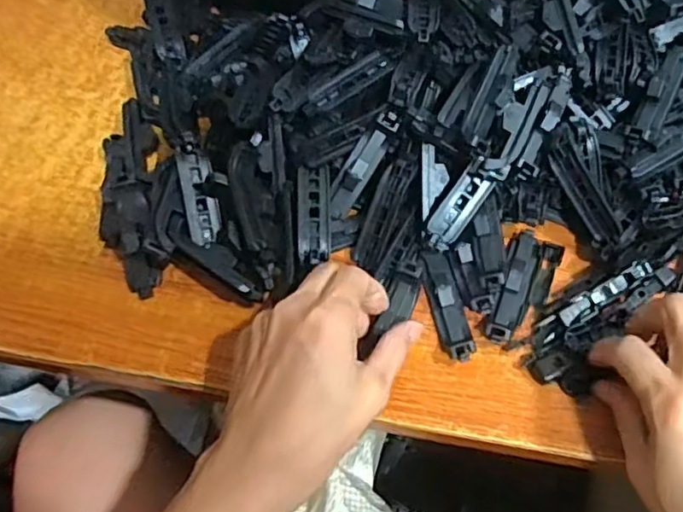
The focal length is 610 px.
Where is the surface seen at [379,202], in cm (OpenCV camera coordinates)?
(2.4, -3.2, 35.6)

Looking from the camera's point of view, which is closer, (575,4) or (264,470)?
(264,470)

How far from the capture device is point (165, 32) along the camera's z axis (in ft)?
1.477

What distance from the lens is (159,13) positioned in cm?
45.6

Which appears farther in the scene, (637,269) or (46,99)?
(46,99)

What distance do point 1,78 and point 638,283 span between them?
461mm

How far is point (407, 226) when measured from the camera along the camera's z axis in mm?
360

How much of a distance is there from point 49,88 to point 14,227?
0.372ft

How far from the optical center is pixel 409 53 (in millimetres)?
368

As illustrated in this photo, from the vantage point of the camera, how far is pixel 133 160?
1.375 ft

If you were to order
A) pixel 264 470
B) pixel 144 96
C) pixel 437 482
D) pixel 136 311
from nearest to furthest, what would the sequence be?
1. pixel 264 470
2. pixel 136 311
3. pixel 144 96
4. pixel 437 482

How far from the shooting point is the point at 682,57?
1.066 ft

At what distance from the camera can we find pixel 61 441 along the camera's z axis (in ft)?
1.426

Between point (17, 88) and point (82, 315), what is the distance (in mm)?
194

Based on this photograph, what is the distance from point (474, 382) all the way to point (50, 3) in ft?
1.453

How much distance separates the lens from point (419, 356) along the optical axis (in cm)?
34.3

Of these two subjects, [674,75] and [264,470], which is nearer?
[264,470]

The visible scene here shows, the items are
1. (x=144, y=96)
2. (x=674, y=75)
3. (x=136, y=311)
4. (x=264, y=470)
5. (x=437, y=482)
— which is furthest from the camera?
(x=437, y=482)

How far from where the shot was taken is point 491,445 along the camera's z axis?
31.8 centimetres

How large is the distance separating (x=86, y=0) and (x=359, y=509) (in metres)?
0.442

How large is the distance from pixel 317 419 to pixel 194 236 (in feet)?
0.508

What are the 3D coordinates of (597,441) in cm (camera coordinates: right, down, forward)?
(13.6, 9.8, 31.0)

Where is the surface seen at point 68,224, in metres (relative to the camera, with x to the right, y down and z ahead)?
(-0.164, -0.022, 0.419)
